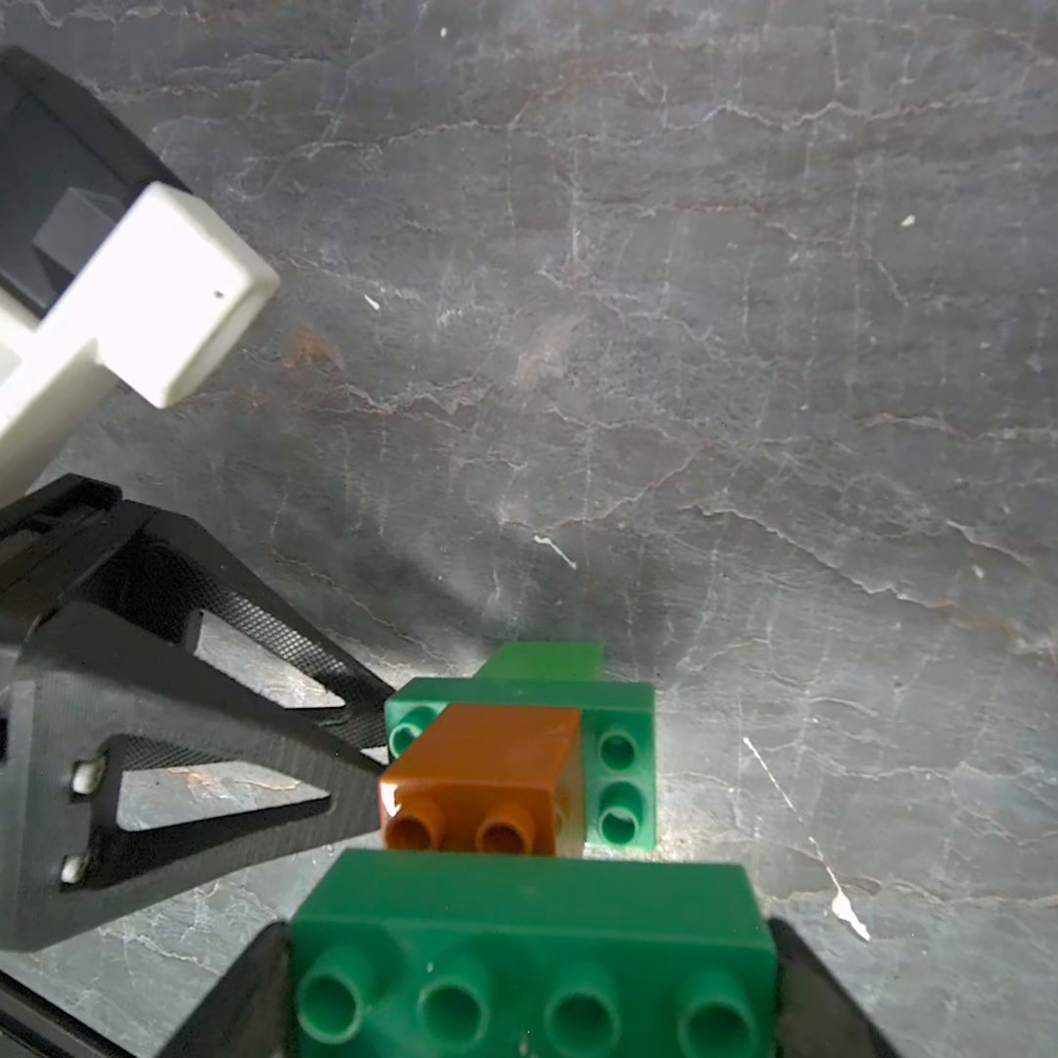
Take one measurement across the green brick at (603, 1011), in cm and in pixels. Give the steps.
True span ≈ 6.0 cm
Endpoints: (295, 1006), (773, 1014)
Span in pixels = √((773 - 295)² + (1014 - 1006)²) = 478 px
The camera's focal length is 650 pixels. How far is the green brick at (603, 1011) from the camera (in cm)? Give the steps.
Distance from the camera = focal length · true span / span in pixels = 650 · 6.0 / 478 = 8.2 cm
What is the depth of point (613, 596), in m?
0.20
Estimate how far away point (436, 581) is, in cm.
21.0
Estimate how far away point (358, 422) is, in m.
0.21
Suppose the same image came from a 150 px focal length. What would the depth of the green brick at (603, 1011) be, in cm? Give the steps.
Distance from the camera = focal length · true span / span in pixels = 150 · 6.0 / 478 = 1.9 cm
